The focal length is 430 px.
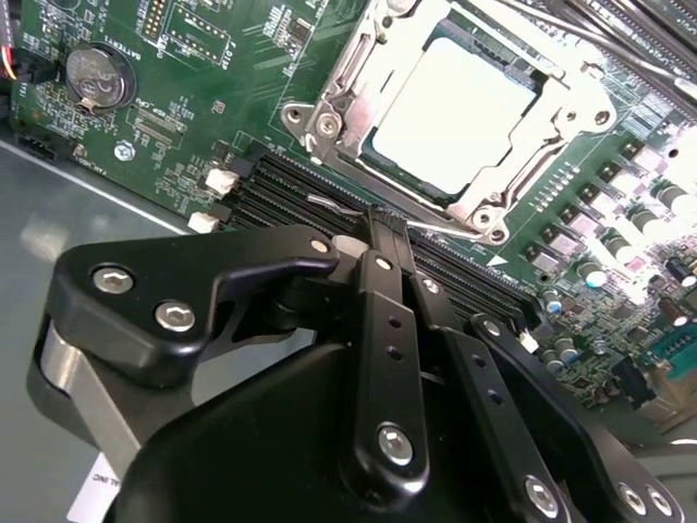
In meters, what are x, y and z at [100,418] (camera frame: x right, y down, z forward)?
(-0.040, 0.026, 0.069)

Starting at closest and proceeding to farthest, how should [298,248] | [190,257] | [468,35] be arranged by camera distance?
[190,257] < [298,248] < [468,35]

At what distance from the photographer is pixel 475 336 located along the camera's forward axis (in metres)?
0.117

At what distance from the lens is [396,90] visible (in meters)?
0.144

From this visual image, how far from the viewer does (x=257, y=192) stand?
0.562 feet

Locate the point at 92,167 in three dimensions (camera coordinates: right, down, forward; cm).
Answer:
(-10.4, -3.7, 17.4)

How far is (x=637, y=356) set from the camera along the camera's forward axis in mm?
209

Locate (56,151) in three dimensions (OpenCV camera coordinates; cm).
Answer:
(-11.2, -4.1, 16.4)

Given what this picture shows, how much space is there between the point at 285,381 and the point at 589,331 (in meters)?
0.179

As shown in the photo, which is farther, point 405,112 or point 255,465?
point 405,112

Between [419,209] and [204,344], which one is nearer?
[204,344]

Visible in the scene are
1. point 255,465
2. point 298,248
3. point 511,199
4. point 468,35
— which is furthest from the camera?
point 511,199

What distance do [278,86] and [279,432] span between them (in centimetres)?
12.4

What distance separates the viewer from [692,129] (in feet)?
0.495

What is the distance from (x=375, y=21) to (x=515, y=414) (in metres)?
0.120

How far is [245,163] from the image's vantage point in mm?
149

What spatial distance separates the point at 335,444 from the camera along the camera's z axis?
68 mm

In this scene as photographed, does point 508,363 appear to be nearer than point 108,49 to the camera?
Yes

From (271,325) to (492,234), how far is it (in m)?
0.106

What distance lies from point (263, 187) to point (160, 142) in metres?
0.043

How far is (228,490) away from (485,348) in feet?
0.224

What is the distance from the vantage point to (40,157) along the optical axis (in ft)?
0.544

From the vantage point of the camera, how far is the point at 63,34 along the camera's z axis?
0.485 ft
